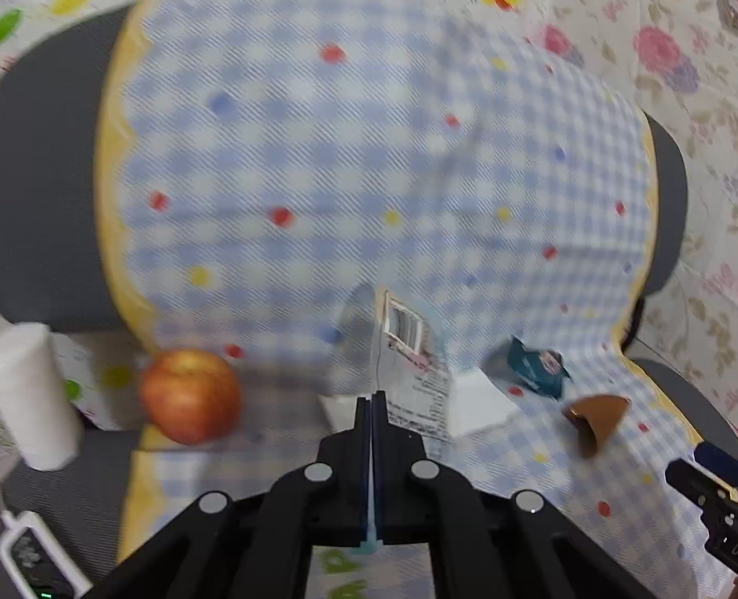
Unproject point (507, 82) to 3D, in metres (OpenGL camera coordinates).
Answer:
(0.118, 0.189, -0.224)

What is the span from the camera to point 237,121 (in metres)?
0.174

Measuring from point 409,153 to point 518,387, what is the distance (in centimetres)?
24.0

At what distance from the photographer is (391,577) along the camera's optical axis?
0.141m

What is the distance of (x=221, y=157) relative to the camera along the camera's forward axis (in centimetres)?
17.8

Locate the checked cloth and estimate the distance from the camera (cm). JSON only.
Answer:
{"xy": [423, 179], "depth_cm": 21.7}

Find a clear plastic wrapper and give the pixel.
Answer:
(412,351)

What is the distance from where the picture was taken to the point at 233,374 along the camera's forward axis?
0.789 feet

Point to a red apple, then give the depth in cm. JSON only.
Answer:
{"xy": [189, 394], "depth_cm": 19.9}

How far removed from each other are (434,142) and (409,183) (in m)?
0.037

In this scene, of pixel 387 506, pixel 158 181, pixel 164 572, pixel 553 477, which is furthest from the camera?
pixel 553 477

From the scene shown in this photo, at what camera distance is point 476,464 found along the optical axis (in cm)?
22.5

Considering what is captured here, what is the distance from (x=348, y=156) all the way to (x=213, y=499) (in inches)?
7.60

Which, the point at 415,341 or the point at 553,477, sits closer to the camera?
the point at 415,341

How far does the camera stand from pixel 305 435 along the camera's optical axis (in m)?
0.240

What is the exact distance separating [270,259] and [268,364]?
0.097 meters

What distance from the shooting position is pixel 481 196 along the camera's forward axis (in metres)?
0.248

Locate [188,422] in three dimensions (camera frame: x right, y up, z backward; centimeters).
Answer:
(-12.7, -8.3, -19.5)

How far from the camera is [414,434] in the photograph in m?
0.096

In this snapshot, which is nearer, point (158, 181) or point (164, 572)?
point (164, 572)

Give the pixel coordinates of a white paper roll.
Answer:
(29,394)
